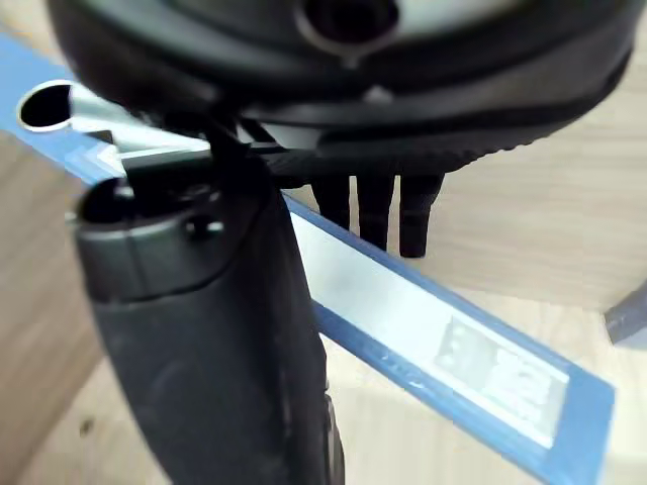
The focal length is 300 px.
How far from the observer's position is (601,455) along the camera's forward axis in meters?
0.098

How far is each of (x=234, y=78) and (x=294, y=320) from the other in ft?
0.158

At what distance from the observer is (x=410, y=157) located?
0.235 ft

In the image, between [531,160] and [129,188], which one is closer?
[129,188]

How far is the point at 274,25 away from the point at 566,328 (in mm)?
434

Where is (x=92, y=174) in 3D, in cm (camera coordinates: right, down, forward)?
(-8.8, -2.7, 11.3)

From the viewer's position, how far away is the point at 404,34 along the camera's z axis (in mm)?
44

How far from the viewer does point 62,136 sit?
12.2 cm

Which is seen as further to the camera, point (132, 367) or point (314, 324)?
point (314, 324)

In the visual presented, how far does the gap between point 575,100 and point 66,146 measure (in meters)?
0.164

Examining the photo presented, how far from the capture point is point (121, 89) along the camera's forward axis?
0.156 ft

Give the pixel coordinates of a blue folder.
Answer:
(404, 304)

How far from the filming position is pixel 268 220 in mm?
62

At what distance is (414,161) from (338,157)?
19 millimetres

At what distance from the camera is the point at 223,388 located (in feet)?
0.180

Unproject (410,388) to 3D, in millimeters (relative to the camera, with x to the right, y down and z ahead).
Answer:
(27, 48, 103)

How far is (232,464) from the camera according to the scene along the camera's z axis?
2.32 inches

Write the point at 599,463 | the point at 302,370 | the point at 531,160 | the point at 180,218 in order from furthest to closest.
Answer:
the point at 531,160 > the point at 599,463 > the point at 302,370 > the point at 180,218
